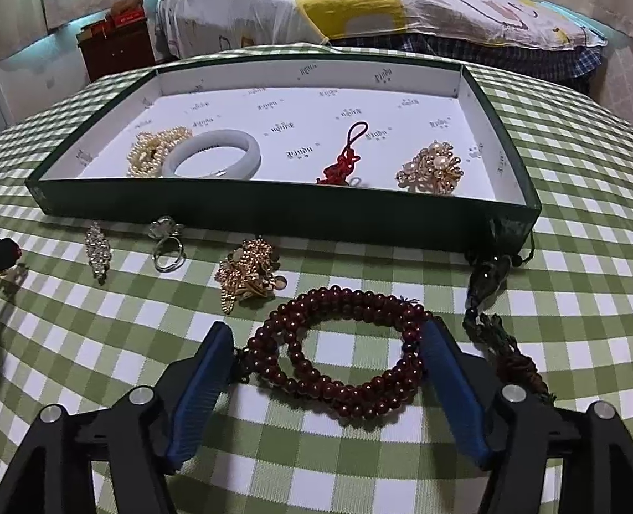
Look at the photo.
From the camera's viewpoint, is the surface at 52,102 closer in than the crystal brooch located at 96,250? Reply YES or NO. NO
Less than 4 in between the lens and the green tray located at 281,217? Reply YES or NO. NO
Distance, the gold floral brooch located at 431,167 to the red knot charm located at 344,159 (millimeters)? 51 mm
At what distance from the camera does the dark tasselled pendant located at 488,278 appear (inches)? Estimated at 5.4 in.
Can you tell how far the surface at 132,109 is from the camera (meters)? The surface at 132,109 sits about 0.289 m away.
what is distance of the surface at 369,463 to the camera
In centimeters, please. 10.2 cm, roughly.
